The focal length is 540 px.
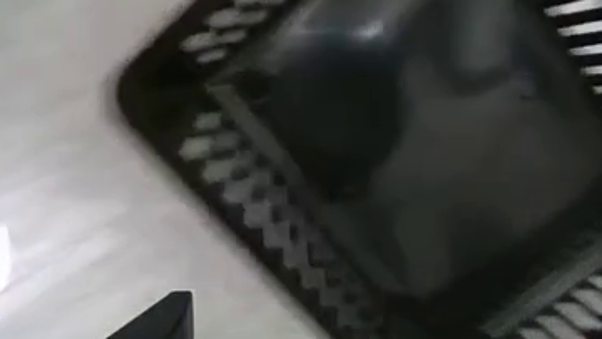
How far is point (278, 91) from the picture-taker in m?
0.17

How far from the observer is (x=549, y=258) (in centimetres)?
19.6

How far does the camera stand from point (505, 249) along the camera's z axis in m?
0.19

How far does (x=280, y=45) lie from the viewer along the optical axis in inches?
6.53

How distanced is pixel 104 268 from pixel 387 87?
0.11m

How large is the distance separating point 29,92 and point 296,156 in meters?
0.08

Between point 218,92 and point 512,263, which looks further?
point 512,263

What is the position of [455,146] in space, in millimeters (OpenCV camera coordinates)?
(49, -7, 183)

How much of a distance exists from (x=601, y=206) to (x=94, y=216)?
6.67 inches

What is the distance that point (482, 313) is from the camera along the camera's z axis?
0.20m

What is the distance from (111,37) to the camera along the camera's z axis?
0.16 m

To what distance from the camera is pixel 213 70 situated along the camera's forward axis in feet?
0.53

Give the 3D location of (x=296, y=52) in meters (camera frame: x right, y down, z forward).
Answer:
(-0.002, -0.035, 0.167)

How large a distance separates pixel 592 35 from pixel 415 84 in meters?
0.05

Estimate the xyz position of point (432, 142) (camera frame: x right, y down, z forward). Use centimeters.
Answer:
(4.1, -0.8, 18.1)

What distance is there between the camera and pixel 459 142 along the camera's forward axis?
18.3cm

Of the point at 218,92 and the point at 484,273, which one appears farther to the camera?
the point at 484,273

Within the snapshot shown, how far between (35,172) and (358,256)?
109 millimetres

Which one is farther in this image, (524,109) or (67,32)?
(524,109)

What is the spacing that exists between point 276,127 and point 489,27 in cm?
7.1

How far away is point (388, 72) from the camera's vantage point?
0.569ft
